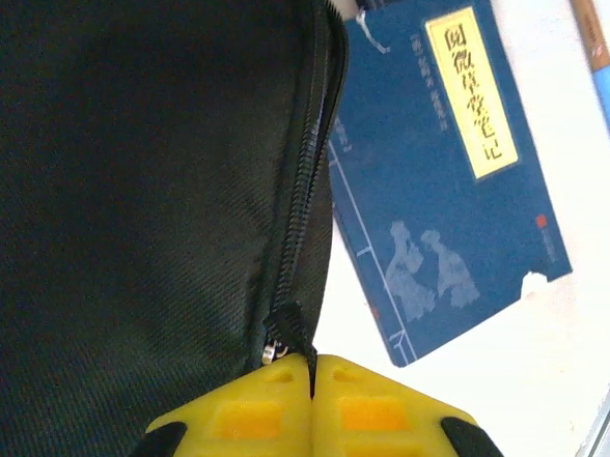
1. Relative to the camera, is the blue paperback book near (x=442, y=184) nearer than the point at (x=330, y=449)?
No.
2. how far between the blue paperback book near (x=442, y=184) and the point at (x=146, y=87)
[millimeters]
159mm.
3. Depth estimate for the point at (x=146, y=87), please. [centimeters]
16.7cm.
